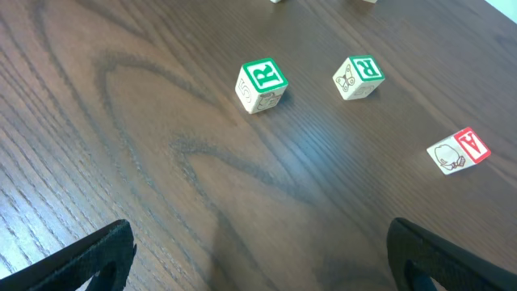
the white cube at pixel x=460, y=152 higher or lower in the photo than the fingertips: Higher
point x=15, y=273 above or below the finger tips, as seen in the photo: Below
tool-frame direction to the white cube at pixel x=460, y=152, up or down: Down
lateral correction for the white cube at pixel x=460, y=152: Right
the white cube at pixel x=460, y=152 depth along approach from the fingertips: 13.6 centimeters
